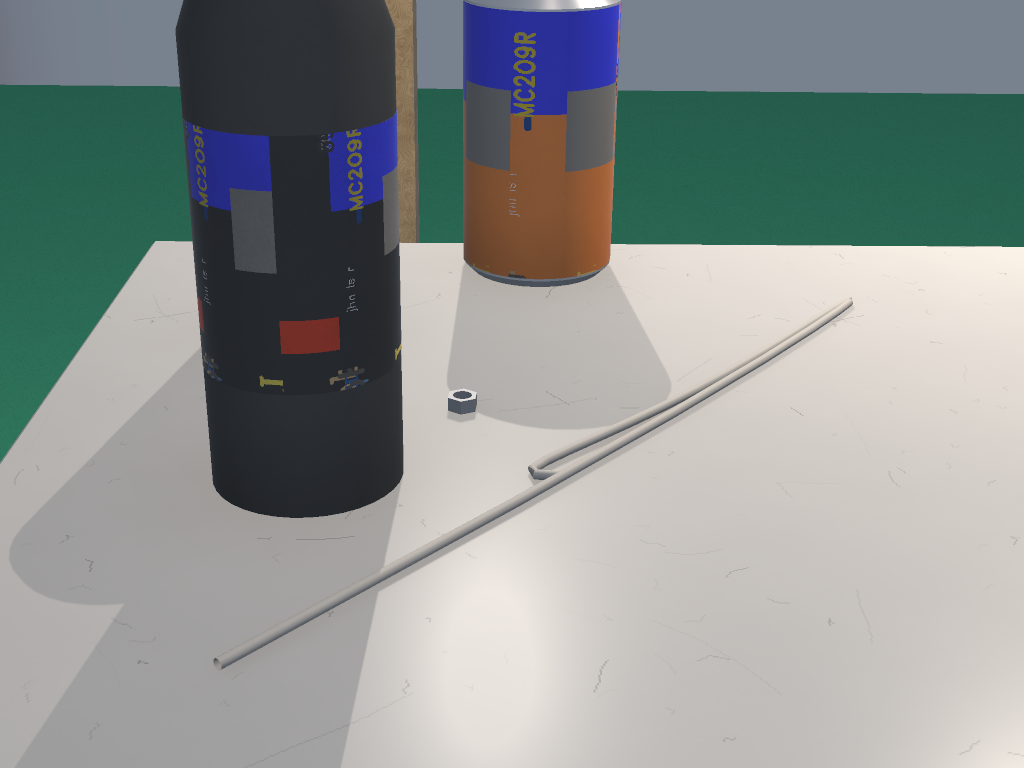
What distance is the nut at <462, 401> from the camera at?
Options: 1579 mm | 868 mm | 478 mm | 263 mm
Answer: 478 mm
Which one is less deep in the scene, point <377, 176> or point <687, 272>?
Options: point <687, 272> | point <377, 176>
Answer: point <377, 176>
Camera-to-point <75, 314> range?
Options: 1439 mm | 750 mm | 5299 mm | 2762 mm
Answer: 2762 mm
Let me check the distance from the nut at <462, 401> to point <644, 605>.
Options: 70 mm | 130 mm
Answer: 130 mm
